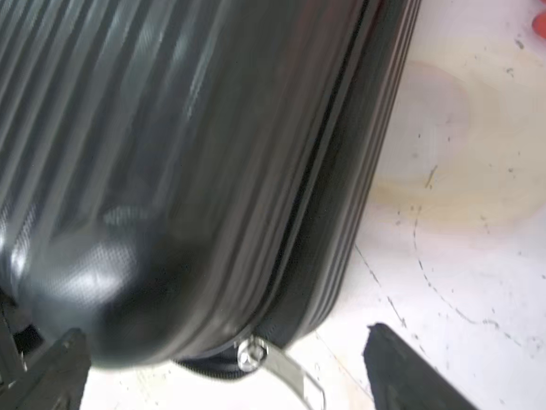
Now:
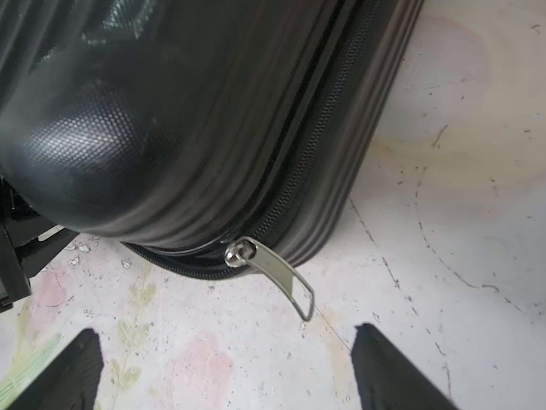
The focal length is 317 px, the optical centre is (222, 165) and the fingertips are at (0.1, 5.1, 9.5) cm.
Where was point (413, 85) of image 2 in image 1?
[403, 127]
